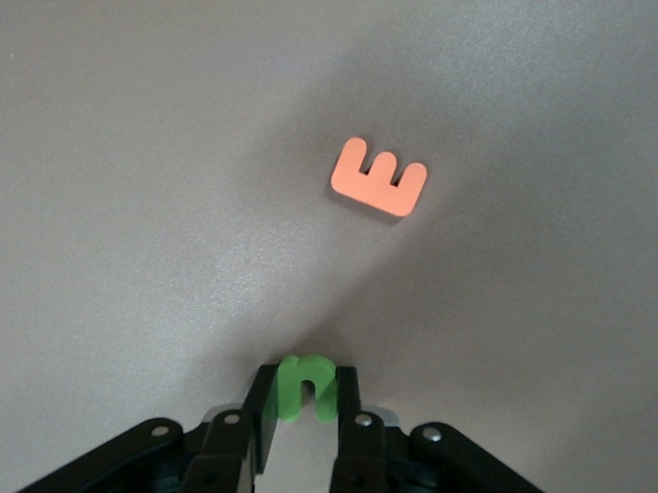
[request] If I'm looking through this camera, how far away is the small orange foam letter at pixel 378,177, in centimetres?
[reply] About 14.4 centimeters from the camera.
[request] Checking: how far is point 125,60 from my camera right now, in centimetres?
[reply] About 15.1 centimeters from the camera.
[request] What's the distance from my viewpoint to the small green foam letter at pixel 306,368, in centimetres?
[reply] The camera is 15.1 centimeters from the small green foam letter at pixel 306,368.
